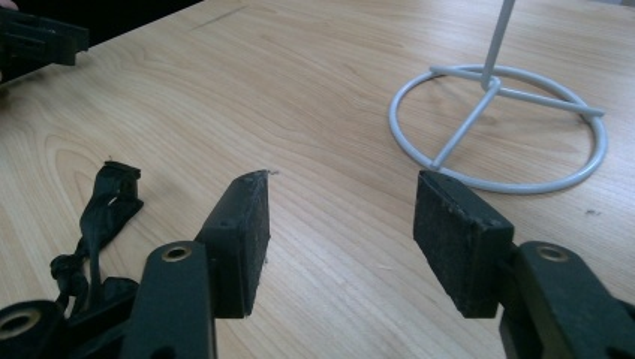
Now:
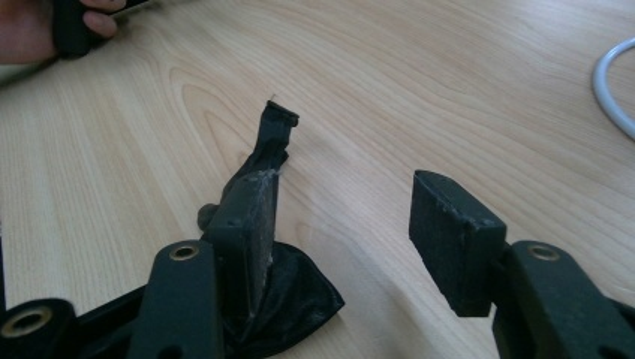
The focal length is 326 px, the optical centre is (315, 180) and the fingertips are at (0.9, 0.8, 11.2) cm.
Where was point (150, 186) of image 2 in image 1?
[13, 247]
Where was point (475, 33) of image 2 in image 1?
[313, 80]
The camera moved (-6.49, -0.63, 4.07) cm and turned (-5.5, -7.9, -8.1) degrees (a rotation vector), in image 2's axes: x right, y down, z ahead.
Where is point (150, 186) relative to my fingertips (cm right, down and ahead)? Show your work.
Same point in image 1: (13, 247)
Lens distortion: small
Without the rotation = (13, 247) rotated by (5.5, 7.9, 8.1) degrees = (86, 175)
Shift in x = 86 - 150 = -64 px
Pixels from centre = 86 - 315 = -229 px
Depth = (focal length · move right - pixels from centre · move ahead) / shift = (326 · (-6.49) - (-229) · 4.07) / (-64) = (-2115.74 - (-932.03)) / (-64) = -1183.71 / (-64) = 18.5 cm
Right of the camera = (x - centre x) · depth / focal length = (150 - 315) · 18.5 / 326 = -9.4 cm
Down from the camera = (y - centre y) · depth / focal length = (186 - 180) · 18.5 / 326 = 0.3 cm
From the fingertips = (right, down, depth) - fingertips = (-9.4, 0.3, 18.5) - (0.9, 0.8, 11.2) = (-10.3, -0.5, 7.3) cm
Between the fingers? no
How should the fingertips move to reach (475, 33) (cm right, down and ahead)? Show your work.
Same point in image 1: (313, 80)
Lens distortion: small
Without the rotation = (313, 80) rotated by (5.5, 7.9, 8.1) degrees = (376, 47)
Shift in x = 376 - 475 = -99 px
Pixels from centre = 376 - 315 = 61 px
Depth = (focal length · move right - pixels from centre · move ahead) / shift = (326 · (-6.49) - 61 · 4.07) / (-99) = (-2115.74 - 248.27) / (-99) = -2364.01 / (-99) = 23.9 cm
Right of the camera = (x - centre x) · depth / focal length = (475 - 315) · 23.9 / 326 = 11.7 cm
Down from the camera = (y - centre y) · depth / focal length = (33 - 180) · 23.9 / 326 = -10.8 cm
From the fingertips = (right, down, depth) - fingertips = (11.7, -10.8, 23.9) - (0.9, 0.8, 11.2) = (10.8, -11.6, 12.7) cm
Between the fingers? no
